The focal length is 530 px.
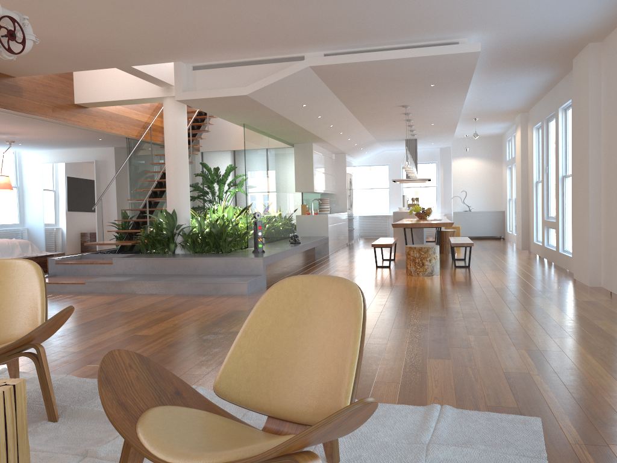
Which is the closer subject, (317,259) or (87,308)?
(87,308)

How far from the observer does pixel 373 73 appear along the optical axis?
6257mm

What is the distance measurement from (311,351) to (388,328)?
255 centimetres

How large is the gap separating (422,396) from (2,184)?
8457 millimetres

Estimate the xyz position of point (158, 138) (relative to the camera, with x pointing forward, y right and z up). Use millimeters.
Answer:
(10176, -2863, 1773)

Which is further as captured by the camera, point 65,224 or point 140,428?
point 65,224

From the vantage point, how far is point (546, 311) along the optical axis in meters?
4.76

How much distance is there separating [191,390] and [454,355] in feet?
6.96

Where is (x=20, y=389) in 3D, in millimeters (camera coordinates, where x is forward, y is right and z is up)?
(1518, -817, -448)

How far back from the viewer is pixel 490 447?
212 centimetres

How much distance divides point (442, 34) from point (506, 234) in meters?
9.34

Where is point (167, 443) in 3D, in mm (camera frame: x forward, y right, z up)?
(1426, -377, -565)

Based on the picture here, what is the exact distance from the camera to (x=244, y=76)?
20.3 ft

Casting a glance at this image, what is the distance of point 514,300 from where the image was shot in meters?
5.32

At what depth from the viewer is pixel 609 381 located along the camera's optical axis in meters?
2.90

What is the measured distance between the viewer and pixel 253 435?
1.62 metres

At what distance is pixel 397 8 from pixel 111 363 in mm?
4080

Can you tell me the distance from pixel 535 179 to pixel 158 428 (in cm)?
974

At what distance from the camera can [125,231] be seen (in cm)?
834

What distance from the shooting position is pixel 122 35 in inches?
205

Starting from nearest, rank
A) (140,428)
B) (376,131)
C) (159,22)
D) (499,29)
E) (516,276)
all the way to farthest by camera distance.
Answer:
(140,428) < (159,22) < (499,29) < (516,276) < (376,131)

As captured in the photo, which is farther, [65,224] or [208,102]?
[65,224]

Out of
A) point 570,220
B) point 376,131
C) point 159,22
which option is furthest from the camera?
point 376,131
